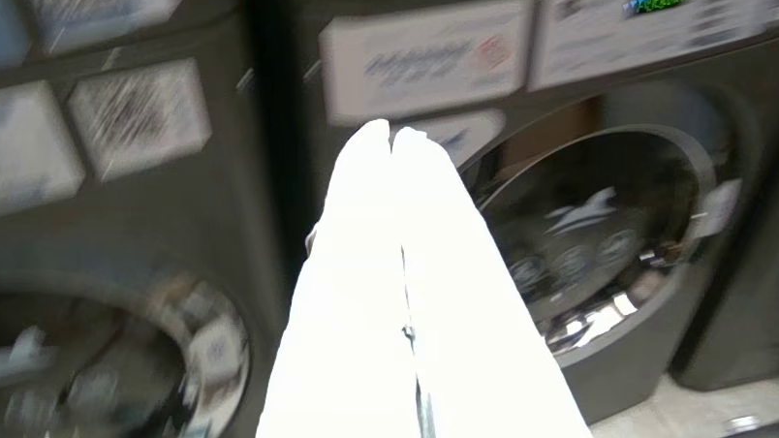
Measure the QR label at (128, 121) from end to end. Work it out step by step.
Real span ≈ 11.3 cm
Edge pixels: (79, 134), (204, 102)
Span in pixels = √((204 - 79)² + (134 - 102)²) = 129 px
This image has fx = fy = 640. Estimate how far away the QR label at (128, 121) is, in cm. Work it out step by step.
Distance from the camera = focal length · real span / span in pixels = 640 · 11.3 / 129 = 56.1 cm
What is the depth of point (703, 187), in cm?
89.7
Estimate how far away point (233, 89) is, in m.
0.600
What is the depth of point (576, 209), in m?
0.849
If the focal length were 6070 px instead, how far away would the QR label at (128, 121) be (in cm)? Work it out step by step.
Distance from the camera = focal length · real span / span in pixels = 6070 · 11.3 / 129 = 531.7 cm
